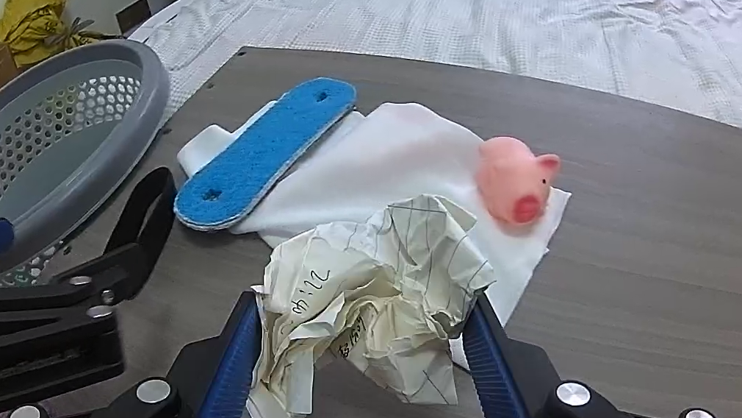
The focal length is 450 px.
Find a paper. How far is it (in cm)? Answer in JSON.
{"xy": [378, 295], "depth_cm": 11.6}
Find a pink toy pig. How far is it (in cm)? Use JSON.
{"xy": [513, 179], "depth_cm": 19.7}
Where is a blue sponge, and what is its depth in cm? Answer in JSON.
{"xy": [227, 188], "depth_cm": 23.4}
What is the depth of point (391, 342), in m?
0.11
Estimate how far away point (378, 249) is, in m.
0.12
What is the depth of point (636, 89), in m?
0.44
